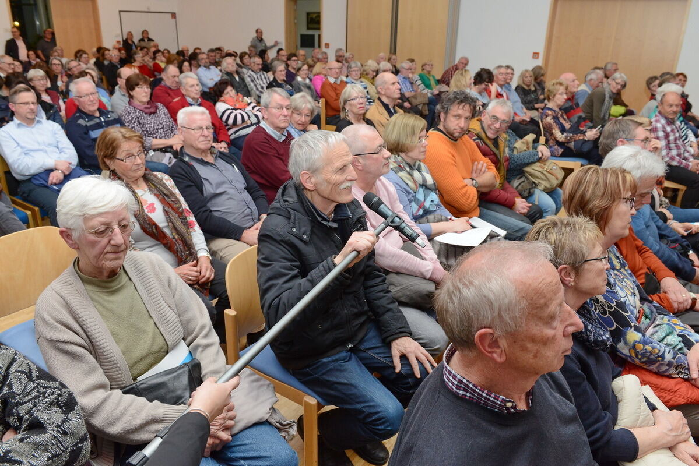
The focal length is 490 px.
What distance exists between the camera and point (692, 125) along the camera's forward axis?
5980 mm

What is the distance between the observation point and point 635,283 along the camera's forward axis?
2074mm

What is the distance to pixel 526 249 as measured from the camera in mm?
1109

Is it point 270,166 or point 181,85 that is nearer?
point 270,166

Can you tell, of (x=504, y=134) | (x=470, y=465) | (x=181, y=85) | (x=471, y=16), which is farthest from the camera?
(x=471, y=16)

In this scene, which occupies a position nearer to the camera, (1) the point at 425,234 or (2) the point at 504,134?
(1) the point at 425,234

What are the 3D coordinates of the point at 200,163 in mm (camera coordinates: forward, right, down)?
(2807, -851, -395)

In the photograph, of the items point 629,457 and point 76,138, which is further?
point 76,138

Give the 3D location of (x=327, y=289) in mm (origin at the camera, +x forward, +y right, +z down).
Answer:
(1518, -67, 176)

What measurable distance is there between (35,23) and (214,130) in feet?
29.2

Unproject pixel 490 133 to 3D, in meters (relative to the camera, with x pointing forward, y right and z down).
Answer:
(3.69, 1.06, -0.75)

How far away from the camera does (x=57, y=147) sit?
3.52 m

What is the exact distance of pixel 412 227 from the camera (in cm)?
249

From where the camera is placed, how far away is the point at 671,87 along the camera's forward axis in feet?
14.9

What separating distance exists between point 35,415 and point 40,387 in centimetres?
7

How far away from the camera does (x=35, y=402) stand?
114 cm

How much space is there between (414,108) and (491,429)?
6.28 meters

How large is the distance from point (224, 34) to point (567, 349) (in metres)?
13.7

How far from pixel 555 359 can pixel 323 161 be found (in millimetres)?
1073

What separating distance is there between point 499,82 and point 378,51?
212 inches

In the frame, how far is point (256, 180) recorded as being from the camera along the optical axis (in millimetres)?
3230

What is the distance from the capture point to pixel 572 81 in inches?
275

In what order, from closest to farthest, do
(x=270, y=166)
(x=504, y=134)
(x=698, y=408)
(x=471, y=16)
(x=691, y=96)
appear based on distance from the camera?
1. (x=698, y=408)
2. (x=270, y=166)
3. (x=504, y=134)
4. (x=691, y=96)
5. (x=471, y=16)
